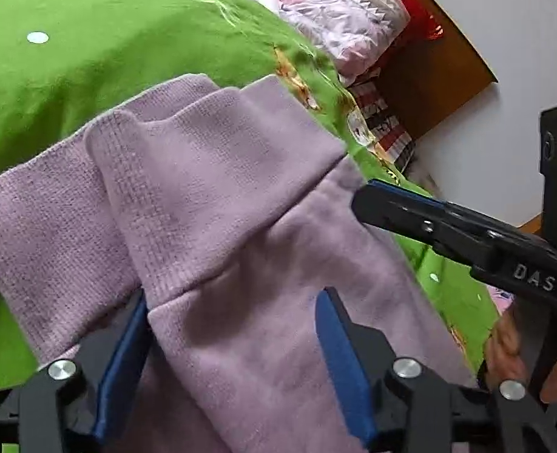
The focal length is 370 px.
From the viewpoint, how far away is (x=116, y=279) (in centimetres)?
10.2

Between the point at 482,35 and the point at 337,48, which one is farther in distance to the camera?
the point at 482,35

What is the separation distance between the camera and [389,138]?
1.23m

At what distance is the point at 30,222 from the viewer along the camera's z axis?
9.2cm

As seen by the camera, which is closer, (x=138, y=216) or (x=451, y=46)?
(x=138, y=216)

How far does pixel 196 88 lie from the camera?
0.16 metres

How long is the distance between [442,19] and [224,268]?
153.1cm

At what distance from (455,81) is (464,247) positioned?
4.770 feet

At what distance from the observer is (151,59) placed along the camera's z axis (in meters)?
0.16

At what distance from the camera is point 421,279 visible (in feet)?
0.99

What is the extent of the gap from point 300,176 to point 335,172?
0.093 ft

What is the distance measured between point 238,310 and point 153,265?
0.03m

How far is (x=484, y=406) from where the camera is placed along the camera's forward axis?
71 millimetres

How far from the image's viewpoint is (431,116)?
4.646ft

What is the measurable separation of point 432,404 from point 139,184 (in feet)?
0.33

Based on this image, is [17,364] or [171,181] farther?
[171,181]

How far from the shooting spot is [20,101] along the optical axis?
107 millimetres

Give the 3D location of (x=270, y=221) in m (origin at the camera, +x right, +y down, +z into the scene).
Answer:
(-0.003, -0.002, 0.140)

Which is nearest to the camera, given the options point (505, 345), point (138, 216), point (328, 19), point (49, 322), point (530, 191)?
point (49, 322)

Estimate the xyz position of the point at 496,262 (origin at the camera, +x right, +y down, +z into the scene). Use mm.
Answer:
(85, 15, 128)

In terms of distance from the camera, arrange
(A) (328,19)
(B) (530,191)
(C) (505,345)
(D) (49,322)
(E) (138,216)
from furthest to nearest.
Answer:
(B) (530,191) → (A) (328,19) → (C) (505,345) → (E) (138,216) → (D) (49,322)

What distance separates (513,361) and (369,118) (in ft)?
3.63

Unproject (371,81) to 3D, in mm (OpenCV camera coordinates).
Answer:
(373, -560, 1366)
